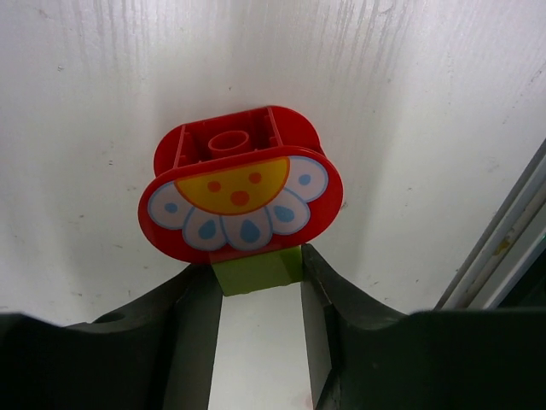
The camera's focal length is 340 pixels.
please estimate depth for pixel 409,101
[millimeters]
128 mm
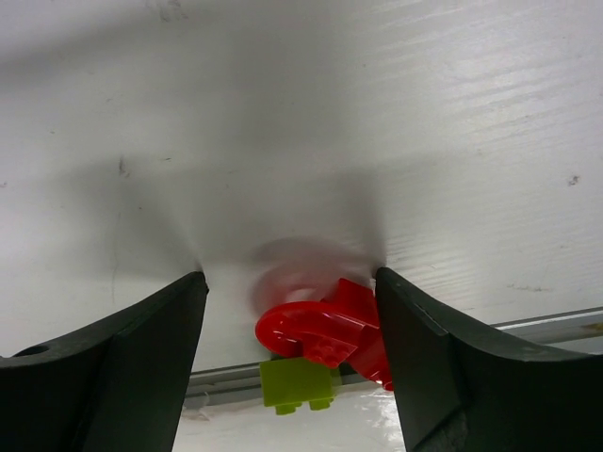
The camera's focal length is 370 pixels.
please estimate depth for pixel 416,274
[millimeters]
151 mm
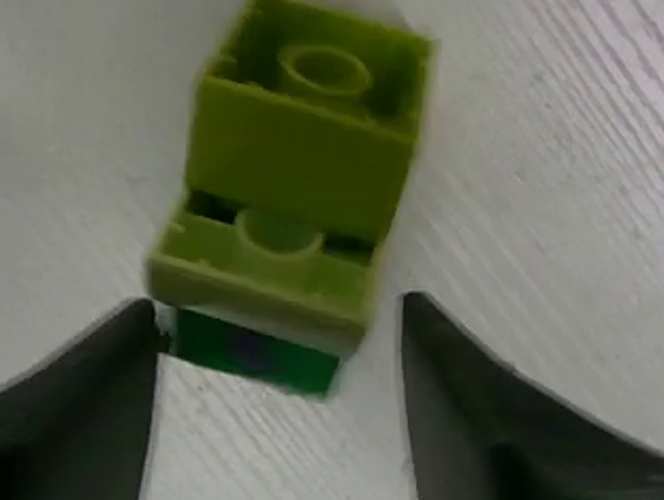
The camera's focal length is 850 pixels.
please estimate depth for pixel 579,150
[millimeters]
162 mm
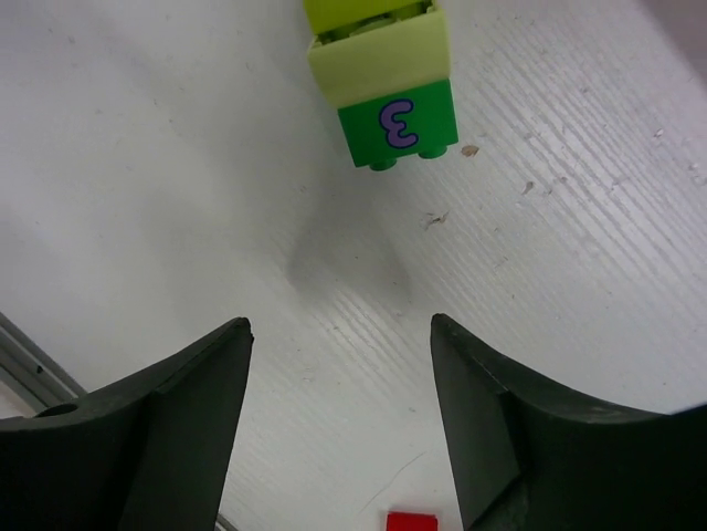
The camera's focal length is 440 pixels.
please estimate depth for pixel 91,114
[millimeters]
169 mm
